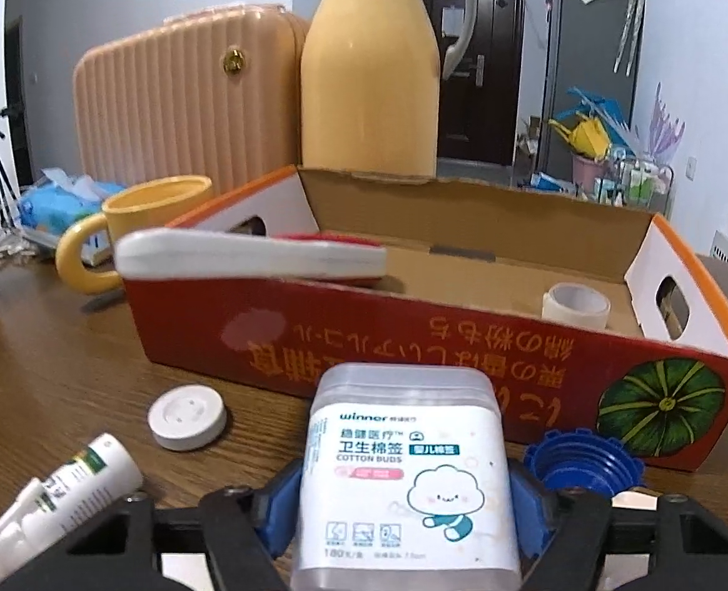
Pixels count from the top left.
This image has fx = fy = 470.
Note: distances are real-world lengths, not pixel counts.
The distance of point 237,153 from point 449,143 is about 4172 millimeters.
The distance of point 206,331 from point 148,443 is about 65 millimeters.
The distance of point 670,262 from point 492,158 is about 4248 millimeters.
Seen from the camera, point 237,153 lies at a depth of 451 millimeters.
